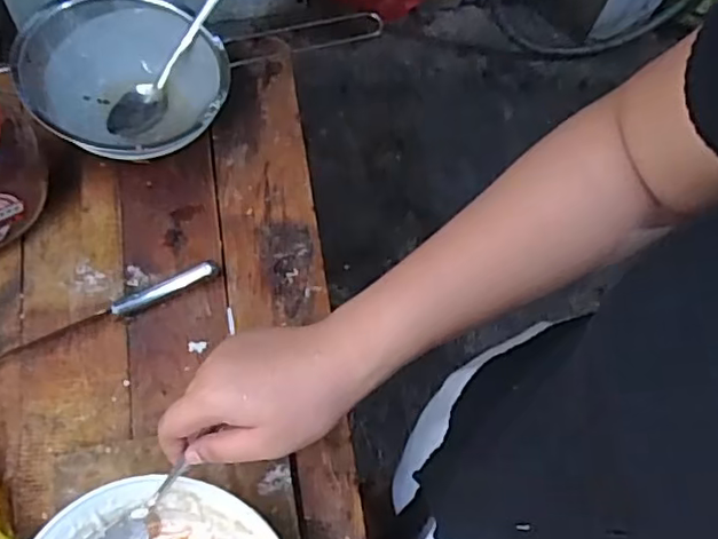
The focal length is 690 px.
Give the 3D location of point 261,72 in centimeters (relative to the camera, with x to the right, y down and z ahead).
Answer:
(-9.5, -18.7, 65.8)

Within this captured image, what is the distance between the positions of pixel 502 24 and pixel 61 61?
52.76 inches

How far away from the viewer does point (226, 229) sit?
59.3 centimetres

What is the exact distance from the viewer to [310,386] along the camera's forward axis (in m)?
0.372

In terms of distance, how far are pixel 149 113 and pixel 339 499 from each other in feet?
1.179

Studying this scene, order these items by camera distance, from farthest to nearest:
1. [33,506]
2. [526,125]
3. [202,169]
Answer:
[526,125]
[202,169]
[33,506]

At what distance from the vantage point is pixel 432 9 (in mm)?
1712

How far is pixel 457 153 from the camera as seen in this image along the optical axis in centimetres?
159.6

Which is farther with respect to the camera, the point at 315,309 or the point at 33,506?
the point at 315,309

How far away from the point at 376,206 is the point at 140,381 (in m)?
1.050

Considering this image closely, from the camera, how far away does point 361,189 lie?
152.8 centimetres

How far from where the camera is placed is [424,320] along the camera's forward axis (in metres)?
0.383

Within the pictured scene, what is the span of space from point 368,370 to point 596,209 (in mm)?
148

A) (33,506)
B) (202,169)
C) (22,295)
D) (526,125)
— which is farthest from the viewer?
(526,125)

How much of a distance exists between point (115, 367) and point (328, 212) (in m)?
0.988

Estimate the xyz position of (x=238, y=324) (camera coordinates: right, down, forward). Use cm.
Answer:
(-10.1, 4.6, 56.4)

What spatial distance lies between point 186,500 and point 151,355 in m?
0.147

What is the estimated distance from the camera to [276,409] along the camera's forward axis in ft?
1.210

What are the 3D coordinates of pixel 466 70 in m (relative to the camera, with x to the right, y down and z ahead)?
(0.237, -0.450, 1.623)

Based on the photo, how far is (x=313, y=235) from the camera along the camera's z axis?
1.962ft

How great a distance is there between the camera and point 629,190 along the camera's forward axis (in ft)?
1.247

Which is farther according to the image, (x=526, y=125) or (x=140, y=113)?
(x=526, y=125)

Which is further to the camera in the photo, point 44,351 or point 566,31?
point 566,31
